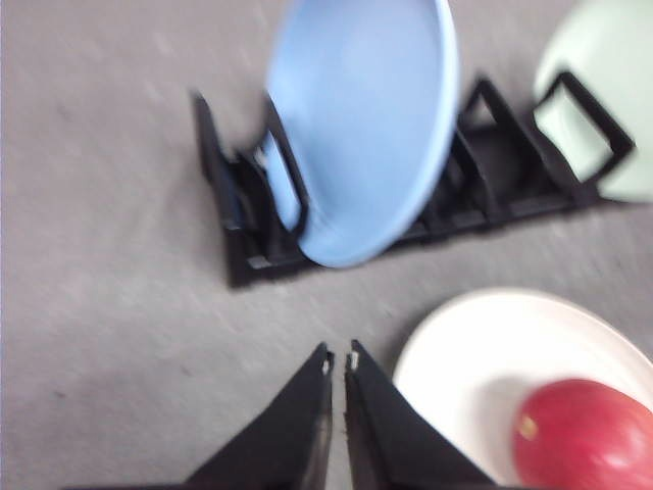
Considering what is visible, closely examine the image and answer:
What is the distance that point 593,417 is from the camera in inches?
9.58

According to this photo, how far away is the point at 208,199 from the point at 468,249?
0.732 feet

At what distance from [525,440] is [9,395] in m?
0.305

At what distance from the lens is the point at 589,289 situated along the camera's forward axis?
1.272 ft

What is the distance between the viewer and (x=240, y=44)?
0.512 metres

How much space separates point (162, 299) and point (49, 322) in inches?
2.80

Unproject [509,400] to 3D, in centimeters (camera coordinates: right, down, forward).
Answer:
(11.7, 10.8, 32.0)

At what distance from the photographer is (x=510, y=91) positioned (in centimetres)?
53.0

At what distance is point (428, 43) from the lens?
262 mm

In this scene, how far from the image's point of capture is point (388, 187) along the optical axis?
295 mm

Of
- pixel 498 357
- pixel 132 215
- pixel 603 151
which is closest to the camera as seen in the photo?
pixel 498 357

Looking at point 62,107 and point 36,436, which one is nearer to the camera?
point 36,436

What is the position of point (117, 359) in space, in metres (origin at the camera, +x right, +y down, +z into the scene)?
(-0.143, 0.075, 0.301)

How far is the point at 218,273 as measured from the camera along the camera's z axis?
34.8cm

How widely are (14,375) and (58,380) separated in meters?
0.027

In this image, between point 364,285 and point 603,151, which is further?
point 603,151

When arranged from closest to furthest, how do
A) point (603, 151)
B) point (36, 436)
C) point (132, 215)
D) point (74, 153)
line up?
point (36, 436) < point (132, 215) < point (74, 153) < point (603, 151)

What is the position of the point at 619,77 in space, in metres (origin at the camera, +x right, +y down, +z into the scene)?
(0.257, -0.154, 0.427)

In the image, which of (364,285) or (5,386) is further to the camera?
(364,285)

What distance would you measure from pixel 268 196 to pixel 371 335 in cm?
13.2

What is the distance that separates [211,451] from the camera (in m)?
0.279

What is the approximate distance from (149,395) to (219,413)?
0.045 m

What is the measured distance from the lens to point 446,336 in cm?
32.7
